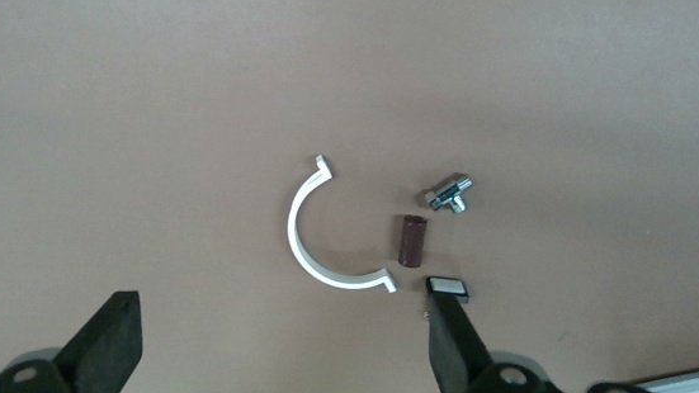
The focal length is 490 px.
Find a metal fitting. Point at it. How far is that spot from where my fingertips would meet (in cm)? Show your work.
Where the fingertips would meet: at (285, 321), depth: about 16.4 cm
Metal fitting: at (448, 194), depth: about 60.9 cm
Forward = object depth - fingertip depth = 60.9 - 16.4 = 44.5 cm
Right of the fingertips: about 17.4 cm
Down from the fingertips: about 1.0 cm
Straight-line distance = sqrt(forward^2 + right^2 + down^2) = sqrt(44.5^2 + 17.4^2 + 1.0^2) = 47.8 cm
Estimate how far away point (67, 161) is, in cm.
63.9
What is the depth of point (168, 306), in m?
0.674
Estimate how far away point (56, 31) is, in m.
0.606
